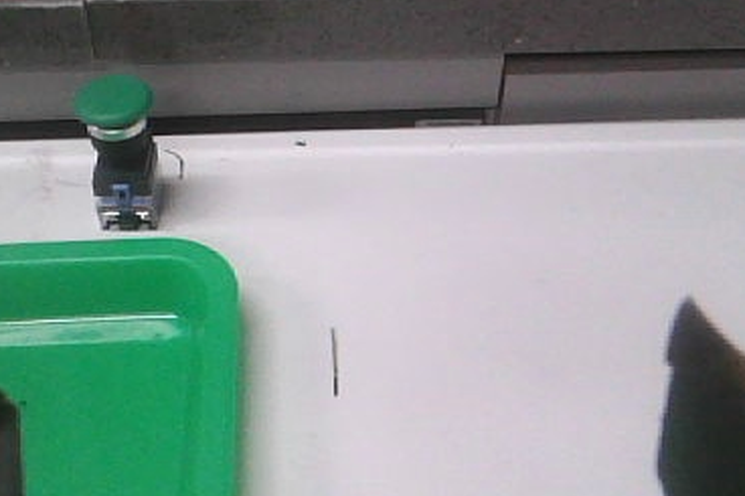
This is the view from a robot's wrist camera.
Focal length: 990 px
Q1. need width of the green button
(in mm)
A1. About 36 millimeters

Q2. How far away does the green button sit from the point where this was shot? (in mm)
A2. About 482 millimeters

